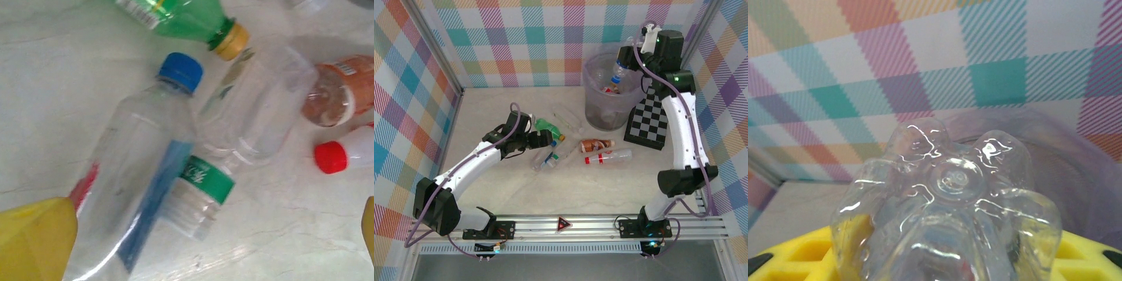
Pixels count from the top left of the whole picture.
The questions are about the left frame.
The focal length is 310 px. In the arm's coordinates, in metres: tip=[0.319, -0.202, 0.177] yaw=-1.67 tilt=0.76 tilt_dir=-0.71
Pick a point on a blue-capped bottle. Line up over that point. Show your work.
Blue-capped bottle: pixel (139, 174)
Spot straight below the gripper: (134, 179)
Error right in the picture: about 0.004 m
Error up in the picture: about 0.003 m
Picture right, in the arm's axes = (cos(yaw), sin(yaw)) = (cos(-1.67), sin(-1.67)) = (-0.099, -0.995)
Picture up, in the arm's axes = (-sin(yaw), cos(yaw)) = (0.995, -0.099)
Move = error right * picture right + error up * picture up = 0.004 * (-0.099, -0.995) + 0.003 * (0.995, -0.099) = (0.003, -0.004) m
Target = tip + move = (0.319, -0.202) + (0.003, -0.004) = (0.322, -0.206) m
Distance to move = sqrt(0.003^2 + (-0.004)^2) = 0.005 m
Lined up before the move (within 0.02 m)? 0.005 < 0.02, so yes
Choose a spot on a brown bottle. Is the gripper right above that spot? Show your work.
Brown bottle: pixel (347, 86)
Spot straight below the gripper: (134, 179)
Error right in the picture: about 0.166 m
Error up in the picture: about 0.067 m
Picture right, in the arm's axes = (cos(yaw), sin(yaw)) = (cos(-1.67), sin(-1.67)) = (-0.099, -0.995)
Picture up, in the arm's axes = (-sin(yaw), cos(yaw)) = (0.995, -0.099)
Move = error right * picture right + error up * picture up = 0.166 * (-0.099, -0.995) + 0.067 * (0.995, -0.099) = (0.050, -0.172) m
Target = tip + move = (0.319, -0.202) + (0.050, -0.172) = (0.369, -0.374) m
Distance to move = sqrt(0.050^2 + (-0.172)^2) = 0.179 m
Lined up (within 0.02 m)? 0.179 >= 0.02, so no
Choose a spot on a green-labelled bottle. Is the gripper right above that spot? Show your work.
Green-labelled bottle: pixel (240, 120)
Spot straight below the gripper: (134, 179)
Error right in the picture: about 0.074 m
Error up in the picture: about 0.037 m
Picture right, in the arm's axes = (cos(yaw), sin(yaw)) = (cos(-1.67), sin(-1.67)) = (-0.099, -0.995)
Picture up, in the arm's axes = (-sin(yaw), cos(yaw)) = (0.995, -0.099)
Move = error right * picture right + error up * picture up = 0.074 * (-0.099, -0.995) + 0.037 * (0.995, -0.099) = (0.029, -0.077) m
Target = tip + move = (0.319, -0.202) + (0.029, -0.077) = (0.348, -0.279) m
Distance to move = sqrt(0.029^2 + (-0.077)^2) = 0.082 m
Lined up (within 0.02 m)? 0.082 >= 0.02, so no
